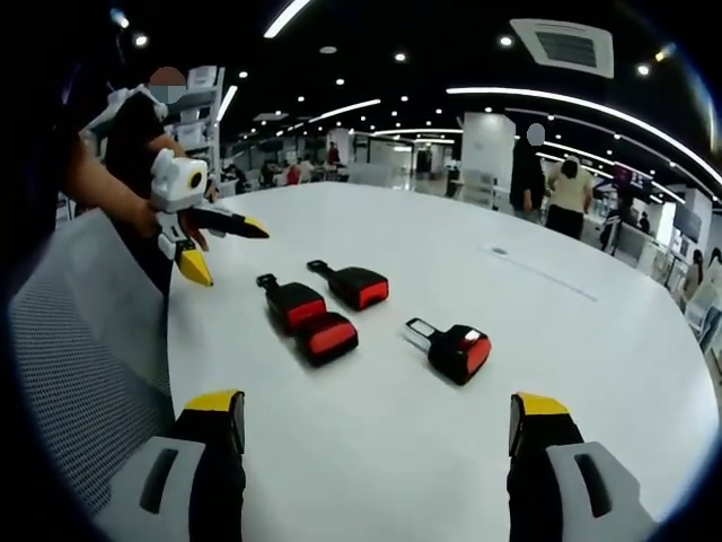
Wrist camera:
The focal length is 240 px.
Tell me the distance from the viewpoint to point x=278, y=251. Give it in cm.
Roughly 46.0 cm

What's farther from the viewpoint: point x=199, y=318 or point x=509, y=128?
Point x=509, y=128

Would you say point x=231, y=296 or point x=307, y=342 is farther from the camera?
Point x=231, y=296

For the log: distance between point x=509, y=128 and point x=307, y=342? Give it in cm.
Roughly 551.2 cm

